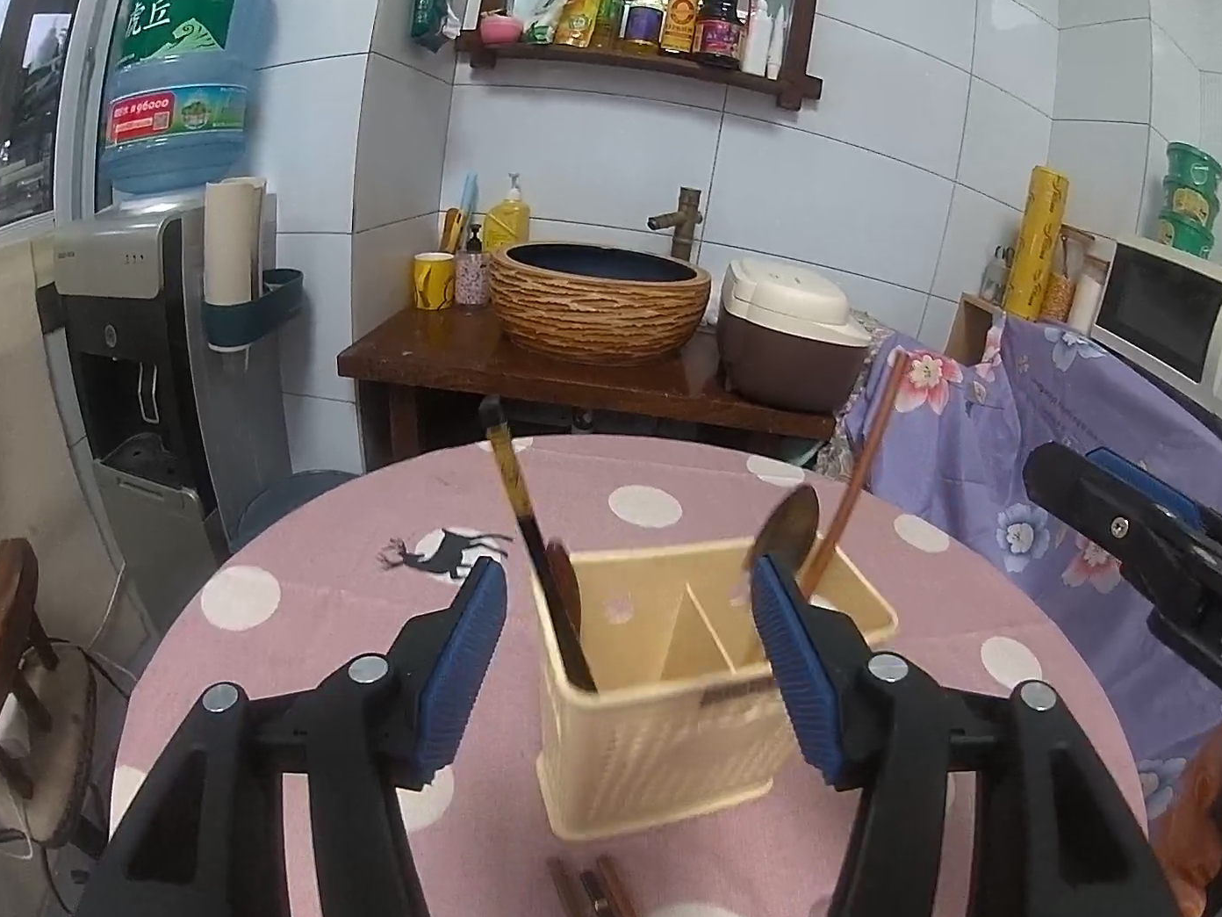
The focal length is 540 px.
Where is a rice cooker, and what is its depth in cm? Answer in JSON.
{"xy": [795, 341], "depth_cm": 71.5}
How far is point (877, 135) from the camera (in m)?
1.005
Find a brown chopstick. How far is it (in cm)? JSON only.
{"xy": [857, 486], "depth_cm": 23.8}
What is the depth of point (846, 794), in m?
0.257
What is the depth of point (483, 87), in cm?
97.6
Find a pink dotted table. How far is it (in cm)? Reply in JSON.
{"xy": [304, 628], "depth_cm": 31.2}
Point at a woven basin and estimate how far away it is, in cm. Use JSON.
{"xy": [598, 306], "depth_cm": 76.2}
